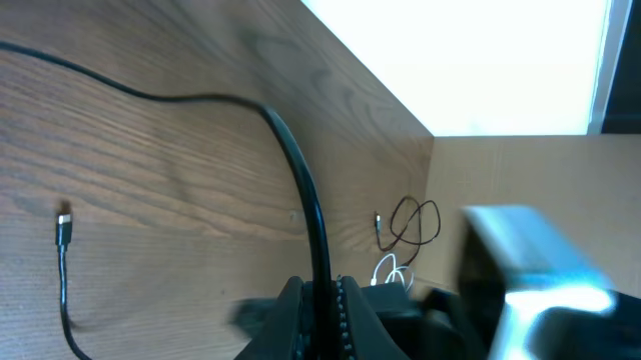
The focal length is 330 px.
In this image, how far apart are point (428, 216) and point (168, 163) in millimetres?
757

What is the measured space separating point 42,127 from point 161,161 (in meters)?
0.099

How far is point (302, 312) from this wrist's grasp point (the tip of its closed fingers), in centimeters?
1.6

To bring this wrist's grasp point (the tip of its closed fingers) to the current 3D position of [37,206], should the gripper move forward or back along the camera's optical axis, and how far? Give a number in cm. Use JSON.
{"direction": "forward", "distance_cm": 16.2}

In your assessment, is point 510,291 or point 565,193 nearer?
point 510,291

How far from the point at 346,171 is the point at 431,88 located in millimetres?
272

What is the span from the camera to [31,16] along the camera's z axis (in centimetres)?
24.7

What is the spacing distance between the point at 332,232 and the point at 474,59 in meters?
0.390

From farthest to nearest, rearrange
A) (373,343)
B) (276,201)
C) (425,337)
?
(276,201) > (425,337) > (373,343)

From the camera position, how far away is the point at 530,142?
2.693ft

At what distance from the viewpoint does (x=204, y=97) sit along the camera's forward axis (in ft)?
1.205

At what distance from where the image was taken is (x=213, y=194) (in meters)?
0.386

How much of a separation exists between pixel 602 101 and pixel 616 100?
2.0 cm

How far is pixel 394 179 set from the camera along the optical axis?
2.529ft

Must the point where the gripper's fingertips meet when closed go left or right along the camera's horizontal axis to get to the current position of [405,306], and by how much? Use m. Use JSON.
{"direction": "right", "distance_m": 0.036}

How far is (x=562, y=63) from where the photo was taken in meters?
0.529

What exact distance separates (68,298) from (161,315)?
93 millimetres

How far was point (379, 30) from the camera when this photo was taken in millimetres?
525

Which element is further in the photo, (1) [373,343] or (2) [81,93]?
(2) [81,93]

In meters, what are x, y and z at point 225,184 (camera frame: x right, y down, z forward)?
(-0.119, 0.005, 0.398)

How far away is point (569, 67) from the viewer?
0.538 m

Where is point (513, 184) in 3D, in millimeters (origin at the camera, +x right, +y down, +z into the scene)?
(484, 10, 822)

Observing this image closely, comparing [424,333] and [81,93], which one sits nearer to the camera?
[424,333]

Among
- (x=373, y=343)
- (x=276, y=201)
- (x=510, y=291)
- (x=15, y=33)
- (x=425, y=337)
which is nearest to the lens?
(x=373, y=343)

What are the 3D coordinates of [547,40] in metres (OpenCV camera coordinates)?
(0.336, -0.210, 0.482)

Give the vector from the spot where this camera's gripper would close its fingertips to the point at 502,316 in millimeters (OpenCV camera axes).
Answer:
(55, 8, 3)

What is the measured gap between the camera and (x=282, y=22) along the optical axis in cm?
45.2
